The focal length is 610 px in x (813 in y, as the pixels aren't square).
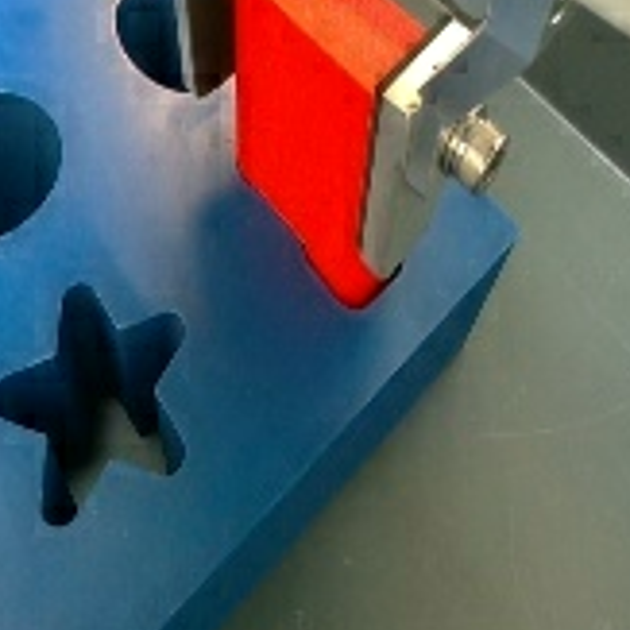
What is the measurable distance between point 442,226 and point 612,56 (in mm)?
128

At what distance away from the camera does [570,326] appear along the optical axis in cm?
22.5

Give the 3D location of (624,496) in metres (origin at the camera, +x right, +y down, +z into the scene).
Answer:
(0.098, 0.043, 0.201)

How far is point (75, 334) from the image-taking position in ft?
0.524

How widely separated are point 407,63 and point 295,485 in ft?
0.243

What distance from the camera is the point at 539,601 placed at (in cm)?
18.5

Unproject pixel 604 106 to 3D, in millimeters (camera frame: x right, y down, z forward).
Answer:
(121, -66, 256)

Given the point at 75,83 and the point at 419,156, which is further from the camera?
the point at 75,83

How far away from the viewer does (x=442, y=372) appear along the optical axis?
21.1 cm

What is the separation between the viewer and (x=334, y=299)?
15.9 cm

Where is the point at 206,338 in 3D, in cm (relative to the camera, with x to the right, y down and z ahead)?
(-2.7, 0.4, 15.0)

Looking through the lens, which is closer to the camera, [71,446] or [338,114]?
[338,114]

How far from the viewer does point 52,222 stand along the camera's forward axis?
15.7 cm

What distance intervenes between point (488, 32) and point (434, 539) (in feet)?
0.410

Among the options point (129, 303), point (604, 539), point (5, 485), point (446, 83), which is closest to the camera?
point (446, 83)

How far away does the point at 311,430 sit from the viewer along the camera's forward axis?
144 millimetres

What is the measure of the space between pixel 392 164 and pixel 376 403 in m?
0.059

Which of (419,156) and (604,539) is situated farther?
(604,539)

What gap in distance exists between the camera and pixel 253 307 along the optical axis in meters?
0.155

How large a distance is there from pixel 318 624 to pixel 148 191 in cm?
10.3

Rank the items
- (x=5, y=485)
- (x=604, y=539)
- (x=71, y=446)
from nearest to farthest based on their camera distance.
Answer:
(x=5, y=485)
(x=71, y=446)
(x=604, y=539)

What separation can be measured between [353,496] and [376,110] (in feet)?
0.341

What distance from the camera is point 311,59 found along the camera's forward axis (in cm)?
12.2
